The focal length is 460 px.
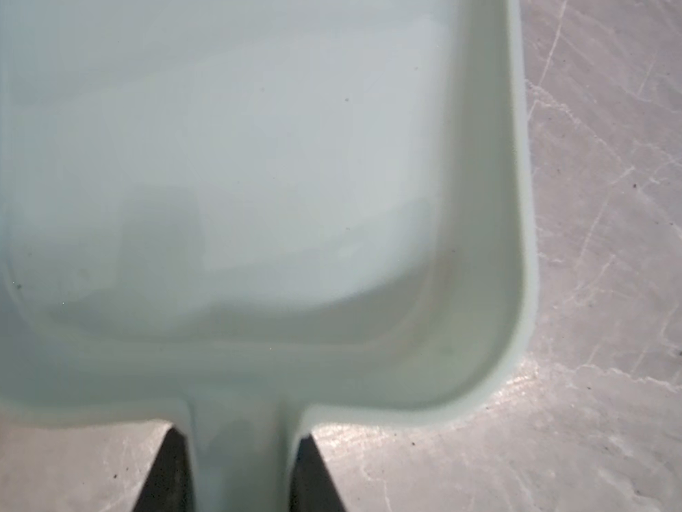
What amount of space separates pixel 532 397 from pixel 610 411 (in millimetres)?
33

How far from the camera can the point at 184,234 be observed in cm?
10.3

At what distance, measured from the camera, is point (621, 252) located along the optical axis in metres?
0.213

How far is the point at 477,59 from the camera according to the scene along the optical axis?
12.0 cm

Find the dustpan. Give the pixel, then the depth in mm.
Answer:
(222,107), 105 mm

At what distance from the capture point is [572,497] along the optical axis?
0.712ft

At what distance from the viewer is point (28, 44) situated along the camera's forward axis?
0.292 ft

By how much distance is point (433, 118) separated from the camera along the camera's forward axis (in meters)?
0.121

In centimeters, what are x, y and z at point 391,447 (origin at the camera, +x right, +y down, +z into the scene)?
(1.6, 6.6, 19.3)

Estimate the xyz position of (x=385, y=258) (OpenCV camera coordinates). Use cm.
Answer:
(0.9, 0.0, 11.9)

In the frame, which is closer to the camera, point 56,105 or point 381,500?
point 56,105

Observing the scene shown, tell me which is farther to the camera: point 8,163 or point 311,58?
point 311,58

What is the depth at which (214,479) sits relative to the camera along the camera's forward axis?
0.081 metres

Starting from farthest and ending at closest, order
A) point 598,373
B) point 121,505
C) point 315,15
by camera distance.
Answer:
point 598,373 → point 121,505 → point 315,15

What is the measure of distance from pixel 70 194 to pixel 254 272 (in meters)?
0.046

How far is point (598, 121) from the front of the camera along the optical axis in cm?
20.4
